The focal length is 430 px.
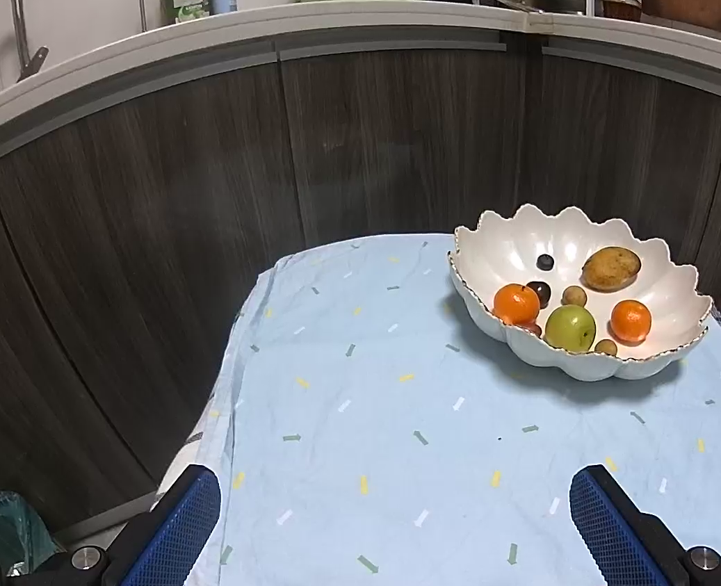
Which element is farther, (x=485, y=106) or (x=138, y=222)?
(x=485, y=106)

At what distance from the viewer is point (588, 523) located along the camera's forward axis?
8.5 cm

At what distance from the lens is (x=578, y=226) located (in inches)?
19.29

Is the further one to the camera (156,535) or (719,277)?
(719,277)

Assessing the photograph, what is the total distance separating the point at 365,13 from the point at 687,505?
64.0 centimetres

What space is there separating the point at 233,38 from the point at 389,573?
55.0cm

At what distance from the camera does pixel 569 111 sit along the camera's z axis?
2.023ft

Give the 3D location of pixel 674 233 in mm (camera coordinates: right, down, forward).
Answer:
(463, -106, 509)

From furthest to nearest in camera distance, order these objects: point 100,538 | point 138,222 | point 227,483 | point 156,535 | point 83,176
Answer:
point 100,538
point 138,222
point 83,176
point 227,483
point 156,535

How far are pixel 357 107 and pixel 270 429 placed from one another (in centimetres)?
45.2

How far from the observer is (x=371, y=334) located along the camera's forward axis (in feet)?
1.401

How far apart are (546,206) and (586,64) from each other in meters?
0.288

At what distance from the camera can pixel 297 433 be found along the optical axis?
0.329 meters

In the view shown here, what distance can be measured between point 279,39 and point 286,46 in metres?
0.014

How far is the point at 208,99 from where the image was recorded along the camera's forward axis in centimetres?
47.1

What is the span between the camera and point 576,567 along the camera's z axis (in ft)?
0.680

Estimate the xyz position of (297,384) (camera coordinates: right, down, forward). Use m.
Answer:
(-0.057, 0.081, 0.374)

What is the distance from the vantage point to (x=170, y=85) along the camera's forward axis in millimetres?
438

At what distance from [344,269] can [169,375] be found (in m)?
0.331

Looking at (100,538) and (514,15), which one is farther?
(100,538)

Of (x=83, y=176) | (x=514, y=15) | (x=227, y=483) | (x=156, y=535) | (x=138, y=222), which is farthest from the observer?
(x=514, y=15)

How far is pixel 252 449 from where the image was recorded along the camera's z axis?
316 mm

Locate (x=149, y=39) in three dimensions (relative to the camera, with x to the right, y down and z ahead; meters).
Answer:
(-0.244, -0.296, 0.382)
